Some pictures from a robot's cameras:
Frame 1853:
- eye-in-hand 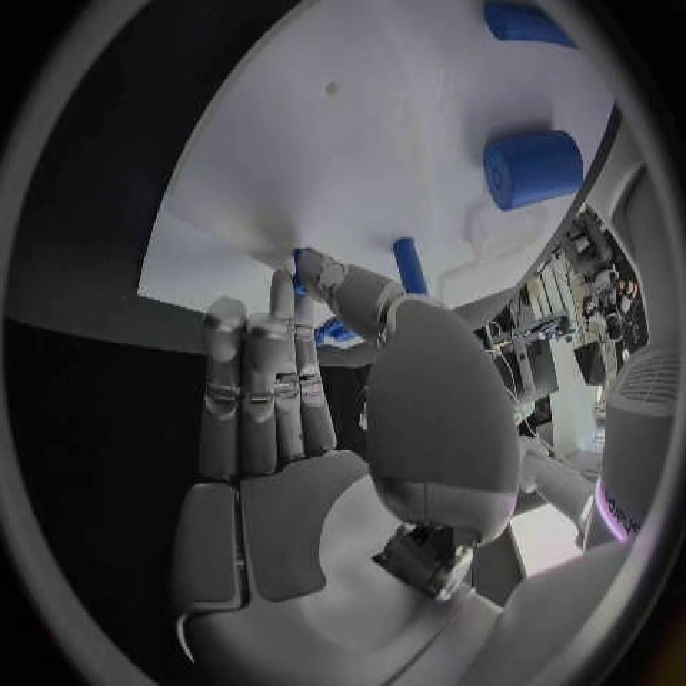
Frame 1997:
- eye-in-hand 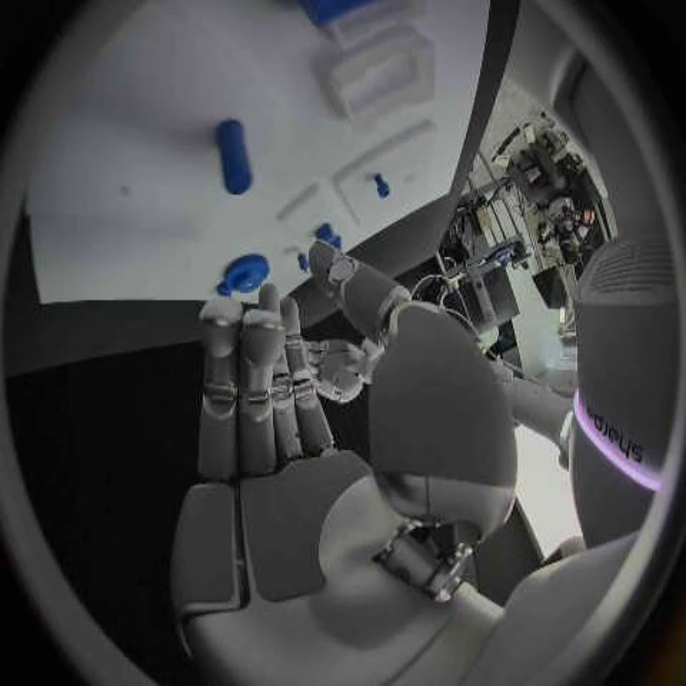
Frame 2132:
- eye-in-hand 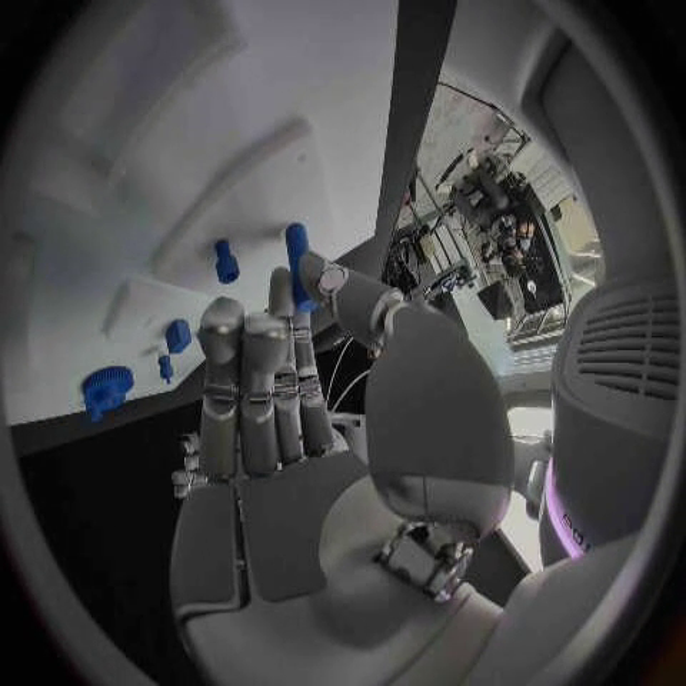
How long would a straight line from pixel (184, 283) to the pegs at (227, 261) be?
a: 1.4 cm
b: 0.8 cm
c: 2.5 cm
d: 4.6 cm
d: 4.6 cm
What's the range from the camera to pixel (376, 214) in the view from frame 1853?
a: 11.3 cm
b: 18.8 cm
a: 11.3 cm
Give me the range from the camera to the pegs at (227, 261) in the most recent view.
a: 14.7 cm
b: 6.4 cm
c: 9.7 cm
c: 9.7 cm
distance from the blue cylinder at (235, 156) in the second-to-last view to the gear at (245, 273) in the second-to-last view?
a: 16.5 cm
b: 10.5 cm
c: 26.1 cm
a: 16.5 cm
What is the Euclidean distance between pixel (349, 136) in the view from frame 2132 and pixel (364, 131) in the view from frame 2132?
1.1 cm
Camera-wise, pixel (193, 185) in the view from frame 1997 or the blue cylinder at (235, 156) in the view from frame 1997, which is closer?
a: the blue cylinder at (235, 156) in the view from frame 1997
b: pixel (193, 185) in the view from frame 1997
a: the blue cylinder at (235, 156) in the view from frame 1997
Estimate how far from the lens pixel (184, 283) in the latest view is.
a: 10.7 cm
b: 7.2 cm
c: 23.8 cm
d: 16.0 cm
a: 10.7 cm
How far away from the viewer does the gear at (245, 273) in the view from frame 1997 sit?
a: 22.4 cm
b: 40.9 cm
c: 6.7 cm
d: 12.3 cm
a: 22.4 cm
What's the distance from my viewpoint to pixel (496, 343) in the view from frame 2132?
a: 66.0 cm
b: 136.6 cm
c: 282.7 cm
c: 282.7 cm
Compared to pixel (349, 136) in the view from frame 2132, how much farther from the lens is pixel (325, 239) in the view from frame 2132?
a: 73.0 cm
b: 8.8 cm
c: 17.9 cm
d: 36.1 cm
b: 8.8 cm
